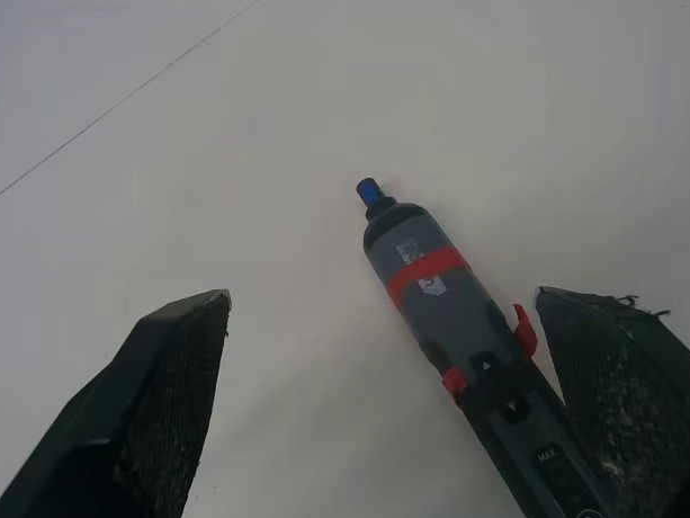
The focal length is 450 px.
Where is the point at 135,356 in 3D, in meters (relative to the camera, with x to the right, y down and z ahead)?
(-0.032, 0.015, 0.066)

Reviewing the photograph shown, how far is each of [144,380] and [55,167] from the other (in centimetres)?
31.9

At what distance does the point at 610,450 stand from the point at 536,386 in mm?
76

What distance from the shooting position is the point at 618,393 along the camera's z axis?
0.072 meters

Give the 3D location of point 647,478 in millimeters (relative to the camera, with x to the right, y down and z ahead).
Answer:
(46, 33, 65)

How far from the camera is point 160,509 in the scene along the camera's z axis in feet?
0.213

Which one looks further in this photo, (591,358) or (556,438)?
(556,438)

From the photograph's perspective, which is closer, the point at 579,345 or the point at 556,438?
the point at 579,345

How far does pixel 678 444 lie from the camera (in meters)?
0.060

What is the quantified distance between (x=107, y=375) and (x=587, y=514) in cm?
14.0

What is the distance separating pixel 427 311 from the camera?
0.546 feet

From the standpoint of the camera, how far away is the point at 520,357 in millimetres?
151

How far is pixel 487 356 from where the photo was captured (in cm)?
15.4

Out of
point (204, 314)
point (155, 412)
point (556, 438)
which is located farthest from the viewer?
point (556, 438)

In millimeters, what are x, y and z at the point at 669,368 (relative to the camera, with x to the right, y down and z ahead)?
(47, 16, 63)

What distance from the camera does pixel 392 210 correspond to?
0.187 m

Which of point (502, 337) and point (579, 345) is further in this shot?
point (502, 337)

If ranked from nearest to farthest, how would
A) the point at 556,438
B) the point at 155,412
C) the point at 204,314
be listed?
the point at 155,412 < the point at 204,314 < the point at 556,438

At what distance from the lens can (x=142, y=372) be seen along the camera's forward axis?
63 millimetres

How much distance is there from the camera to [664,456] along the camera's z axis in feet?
0.204

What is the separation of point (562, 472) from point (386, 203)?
0.120 meters
